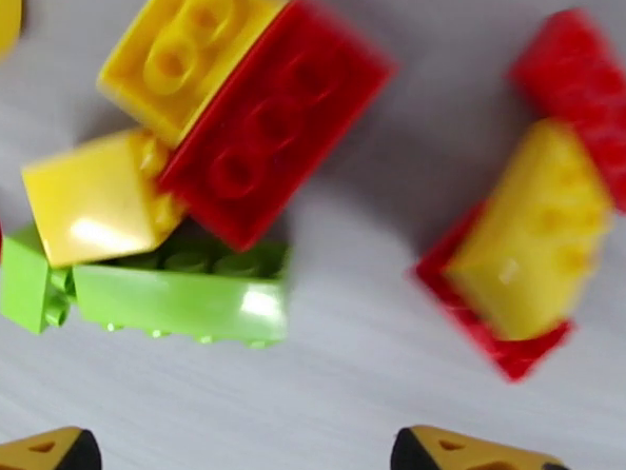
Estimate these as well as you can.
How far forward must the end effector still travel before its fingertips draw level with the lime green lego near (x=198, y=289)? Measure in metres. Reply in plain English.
The lime green lego near (x=198, y=289): 0.041 m.

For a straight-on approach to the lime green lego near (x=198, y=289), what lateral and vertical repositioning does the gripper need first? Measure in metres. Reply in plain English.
Move the gripper 0.017 m left and 0.018 m up.

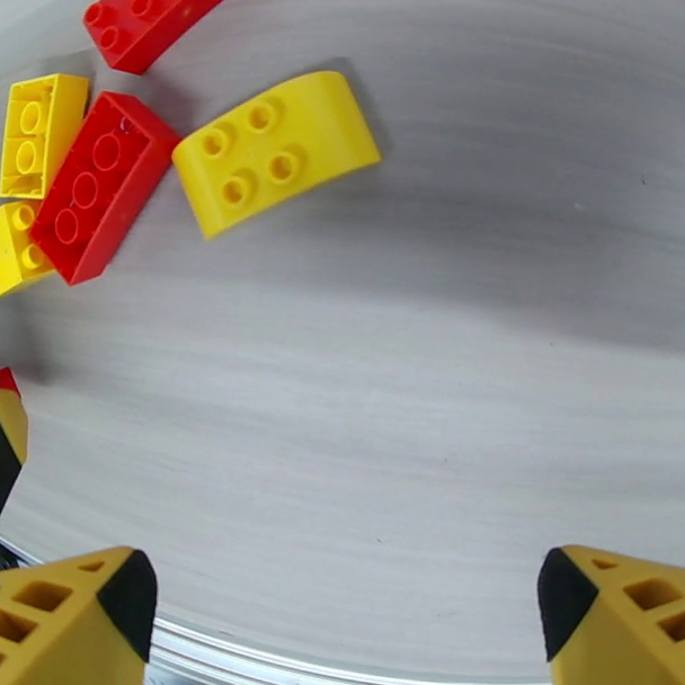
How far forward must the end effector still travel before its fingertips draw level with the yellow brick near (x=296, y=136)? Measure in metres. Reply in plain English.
The yellow brick near (x=296, y=136): 0.076 m.

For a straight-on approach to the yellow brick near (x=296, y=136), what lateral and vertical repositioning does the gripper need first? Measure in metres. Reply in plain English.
Move the gripper 0.018 m left and 0.080 m up.

